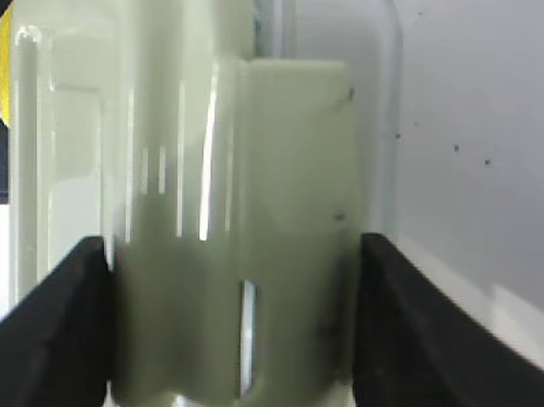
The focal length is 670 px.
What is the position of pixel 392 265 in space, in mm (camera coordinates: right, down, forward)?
(18, 9, 105)

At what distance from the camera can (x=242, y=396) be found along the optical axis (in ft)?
0.313

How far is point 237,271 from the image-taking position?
0.090 meters

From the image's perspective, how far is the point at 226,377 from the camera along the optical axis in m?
0.094

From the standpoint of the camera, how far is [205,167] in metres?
0.087

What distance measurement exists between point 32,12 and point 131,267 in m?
0.061

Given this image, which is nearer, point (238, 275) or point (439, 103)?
point (238, 275)

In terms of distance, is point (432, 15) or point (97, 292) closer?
point (97, 292)

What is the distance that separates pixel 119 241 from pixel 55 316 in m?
0.016

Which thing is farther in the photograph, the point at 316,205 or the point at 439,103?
the point at 439,103

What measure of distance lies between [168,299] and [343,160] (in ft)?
0.103

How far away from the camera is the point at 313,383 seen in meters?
0.102

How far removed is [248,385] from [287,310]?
1.2 cm

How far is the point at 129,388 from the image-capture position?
0.104 m

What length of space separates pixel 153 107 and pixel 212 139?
0.011 meters

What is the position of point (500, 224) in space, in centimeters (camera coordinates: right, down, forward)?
(4.2, 0.4, 12.7)

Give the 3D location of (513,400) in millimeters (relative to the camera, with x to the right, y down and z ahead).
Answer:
(25, 20, 74)

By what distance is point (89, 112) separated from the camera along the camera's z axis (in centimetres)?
11.2

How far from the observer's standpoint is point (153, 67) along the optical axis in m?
0.090

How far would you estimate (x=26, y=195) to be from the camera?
0.146m
